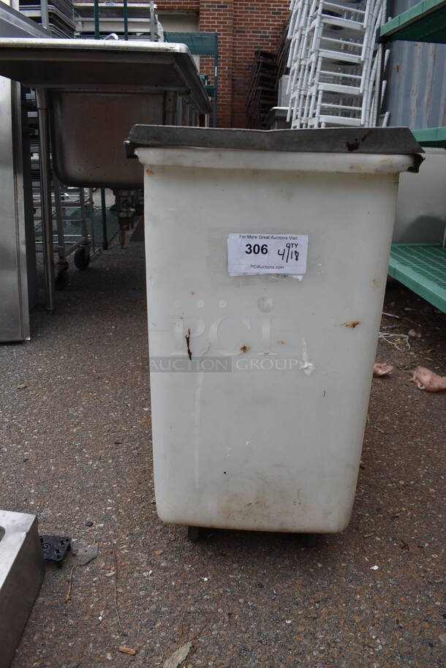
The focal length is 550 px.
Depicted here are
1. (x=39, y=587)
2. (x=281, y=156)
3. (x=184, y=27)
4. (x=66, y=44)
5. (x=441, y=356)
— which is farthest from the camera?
(x=184, y=27)

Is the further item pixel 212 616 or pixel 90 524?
pixel 90 524

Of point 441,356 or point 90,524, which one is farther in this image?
point 441,356

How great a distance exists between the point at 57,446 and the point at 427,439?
55.5 inches

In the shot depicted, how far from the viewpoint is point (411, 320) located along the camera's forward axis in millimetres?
3555

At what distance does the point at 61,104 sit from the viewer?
3170 mm

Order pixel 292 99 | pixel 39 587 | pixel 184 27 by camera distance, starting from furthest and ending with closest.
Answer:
pixel 184 27
pixel 292 99
pixel 39 587

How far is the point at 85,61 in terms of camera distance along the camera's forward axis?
2.48m

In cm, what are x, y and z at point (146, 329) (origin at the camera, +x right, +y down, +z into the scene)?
(-45, -3, 325)

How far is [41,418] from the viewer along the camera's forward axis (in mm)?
2215

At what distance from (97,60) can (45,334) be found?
4.80 feet

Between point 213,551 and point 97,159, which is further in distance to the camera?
point 97,159

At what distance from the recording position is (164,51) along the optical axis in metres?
2.38

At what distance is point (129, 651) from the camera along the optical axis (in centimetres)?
122

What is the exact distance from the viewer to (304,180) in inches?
46.3

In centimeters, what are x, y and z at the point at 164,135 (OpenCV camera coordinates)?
(-12, -41, 114)

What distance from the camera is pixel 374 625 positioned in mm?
1293

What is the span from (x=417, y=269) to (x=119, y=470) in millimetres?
2128

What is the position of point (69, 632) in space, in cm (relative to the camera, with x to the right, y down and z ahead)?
(-35, 69, 126)

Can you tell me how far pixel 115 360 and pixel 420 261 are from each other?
1963 mm

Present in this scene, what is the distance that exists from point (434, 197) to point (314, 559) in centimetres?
322

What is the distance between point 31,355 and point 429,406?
1.95 m

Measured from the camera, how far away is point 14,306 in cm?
288
